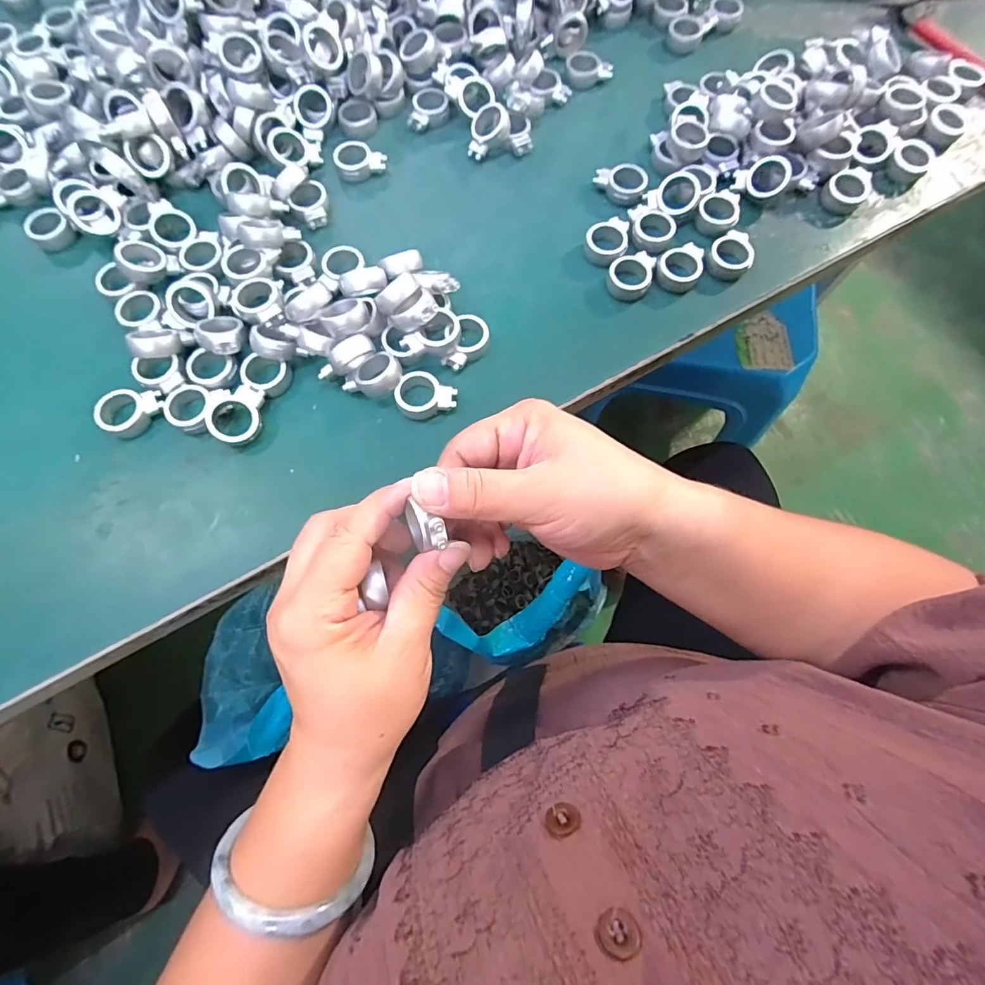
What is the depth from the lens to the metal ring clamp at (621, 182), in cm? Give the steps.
Edge pixels: (592, 183), (649, 183)
True span across the view ≈ 3.7 cm
Span in pixels = 649 − 592 = 57 px
Focal length ≈ 490 px
Distance = focal length × true span ÷ span in pixels = 490 × 3.7 ÷ 57 = 31.8 cm
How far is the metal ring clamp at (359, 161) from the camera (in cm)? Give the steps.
Edge pixels: (332, 160), (387, 160)
True span across the view ≈ 3.6 cm
Span in pixels = 387 − 332 = 55 px
Distance = focal length × true span ÷ span in pixels = 490 × 3.6 ÷ 55 = 32.1 cm
